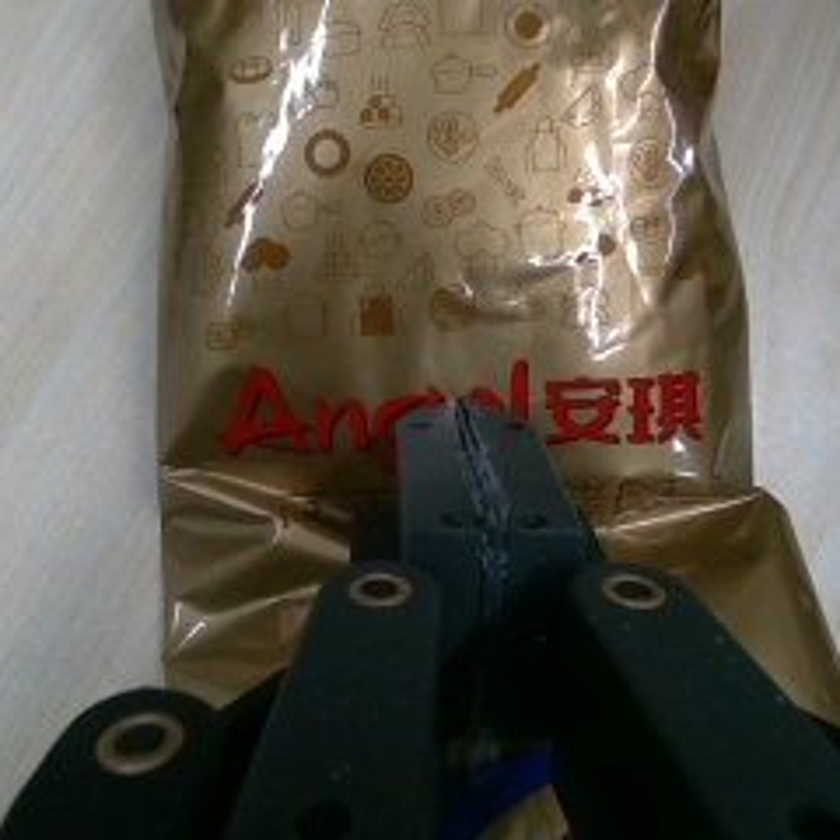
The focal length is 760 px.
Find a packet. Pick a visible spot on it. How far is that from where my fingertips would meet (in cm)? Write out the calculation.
Where the fingertips would meet: at (457, 470), depth ≈ 11.4 cm
Packet: at (449, 236), depth ≈ 9.2 cm
Forward = object depth - fingertip depth = 9.2 - 11.4 = -2.2 cm
Right of the fingertips ≈ -0.3 cm
Down from the fingertips ≈ -3.0 cm
Distance = √(forward² + right² + down²) = √((-2.2)² + (-0.3)² + (-3.0)²) = 3.7 cm
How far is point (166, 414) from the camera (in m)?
0.094
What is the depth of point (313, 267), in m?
0.092
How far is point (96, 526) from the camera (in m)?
0.114
